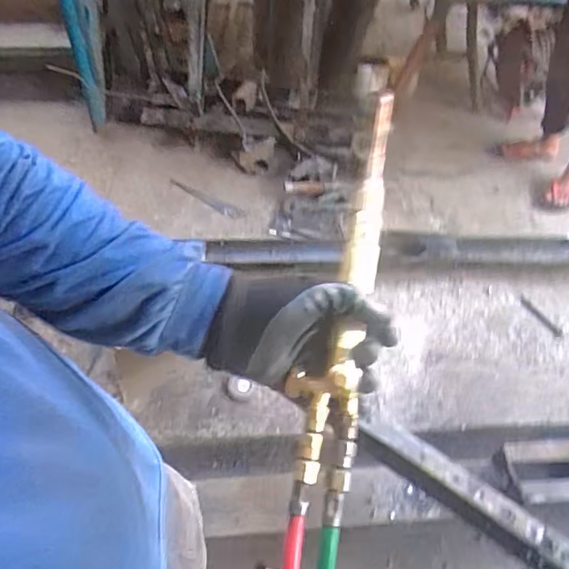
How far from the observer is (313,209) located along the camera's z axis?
1.91m

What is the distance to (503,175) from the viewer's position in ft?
7.33

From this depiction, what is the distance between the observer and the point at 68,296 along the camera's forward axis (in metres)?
0.38

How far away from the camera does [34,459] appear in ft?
0.89

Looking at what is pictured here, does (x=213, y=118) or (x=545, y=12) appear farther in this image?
(x=545, y=12)

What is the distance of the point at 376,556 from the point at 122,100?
1760 millimetres

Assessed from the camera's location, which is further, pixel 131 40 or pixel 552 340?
pixel 131 40

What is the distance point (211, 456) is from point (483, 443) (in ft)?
2.57

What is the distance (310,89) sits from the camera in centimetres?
188.1

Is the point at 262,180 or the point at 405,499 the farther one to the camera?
the point at 262,180

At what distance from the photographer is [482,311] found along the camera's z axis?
66.86 inches

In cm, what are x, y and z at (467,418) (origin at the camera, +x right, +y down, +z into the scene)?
(50.8, 37.2, 144.2)

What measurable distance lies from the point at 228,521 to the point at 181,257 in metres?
0.99

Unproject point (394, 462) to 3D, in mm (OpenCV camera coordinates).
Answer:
(228, 369, 1079)

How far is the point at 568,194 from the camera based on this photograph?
6.602 feet

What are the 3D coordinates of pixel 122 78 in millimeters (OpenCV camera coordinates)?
(-732, -933, 2351)

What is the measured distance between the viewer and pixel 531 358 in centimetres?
156.7

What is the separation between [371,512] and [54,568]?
3.517 ft

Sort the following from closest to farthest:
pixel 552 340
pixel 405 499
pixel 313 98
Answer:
pixel 405 499 < pixel 552 340 < pixel 313 98

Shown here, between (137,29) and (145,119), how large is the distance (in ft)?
1.44

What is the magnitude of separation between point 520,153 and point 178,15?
5.011ft

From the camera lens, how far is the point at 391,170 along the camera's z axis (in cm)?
211.4

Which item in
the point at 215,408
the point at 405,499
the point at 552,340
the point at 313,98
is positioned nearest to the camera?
the point at 405,499
